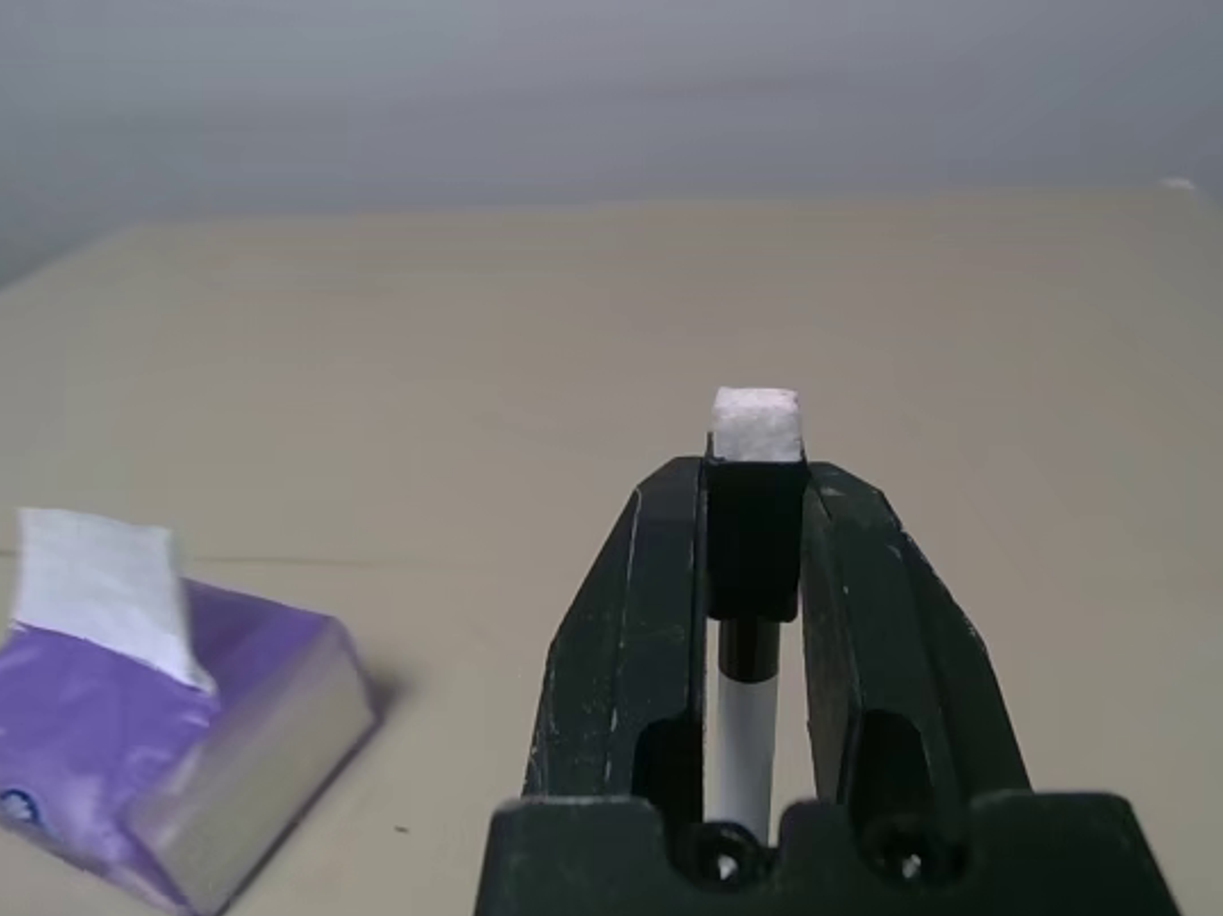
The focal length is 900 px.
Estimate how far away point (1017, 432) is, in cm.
55.6
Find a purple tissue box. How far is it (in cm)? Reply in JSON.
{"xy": [157, 785], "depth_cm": 29.8}
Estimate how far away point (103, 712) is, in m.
0.322
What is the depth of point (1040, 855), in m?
0.060
